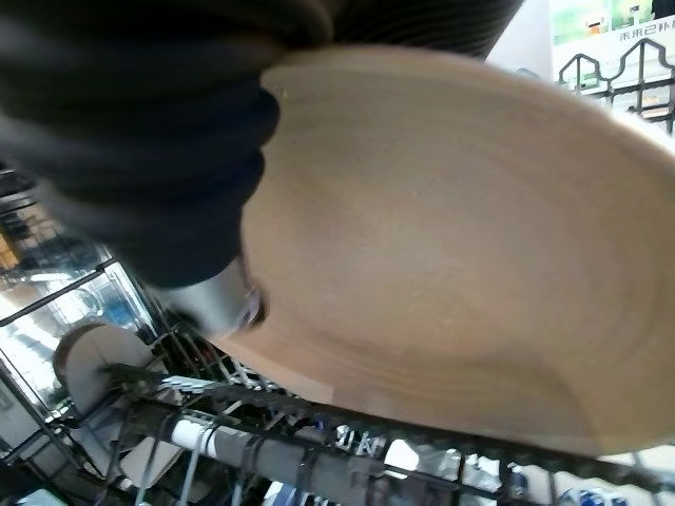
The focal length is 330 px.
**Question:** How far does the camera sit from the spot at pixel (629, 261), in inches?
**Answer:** 2.5

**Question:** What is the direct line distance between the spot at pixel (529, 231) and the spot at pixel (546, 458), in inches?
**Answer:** 2.6

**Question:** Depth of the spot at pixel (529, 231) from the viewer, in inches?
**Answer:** 2.8

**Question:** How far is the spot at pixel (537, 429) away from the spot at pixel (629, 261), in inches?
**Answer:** 2.3

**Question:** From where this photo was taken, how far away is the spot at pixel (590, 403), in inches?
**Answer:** 3.4

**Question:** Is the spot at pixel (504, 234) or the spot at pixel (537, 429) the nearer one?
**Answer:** spot at pixel (504, 234)

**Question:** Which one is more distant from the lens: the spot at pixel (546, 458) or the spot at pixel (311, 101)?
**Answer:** spot at pixel (546, 458)

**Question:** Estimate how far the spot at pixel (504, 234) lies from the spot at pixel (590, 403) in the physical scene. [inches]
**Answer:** 2.1

